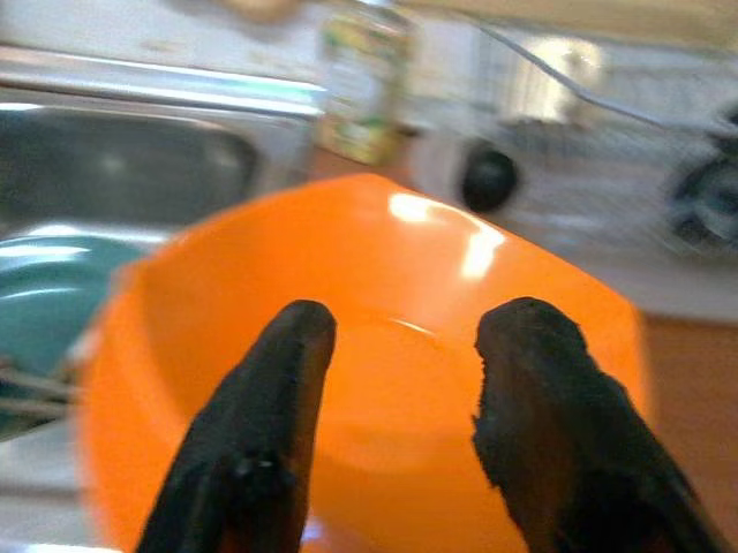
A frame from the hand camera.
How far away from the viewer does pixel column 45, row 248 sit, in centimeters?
39.2cm
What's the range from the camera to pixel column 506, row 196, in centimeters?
32.7cm
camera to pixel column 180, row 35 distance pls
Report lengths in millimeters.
511mm
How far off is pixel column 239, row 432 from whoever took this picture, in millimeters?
62mm
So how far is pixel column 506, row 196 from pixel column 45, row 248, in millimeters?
379mm
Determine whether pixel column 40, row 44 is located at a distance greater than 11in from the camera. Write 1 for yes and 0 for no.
1
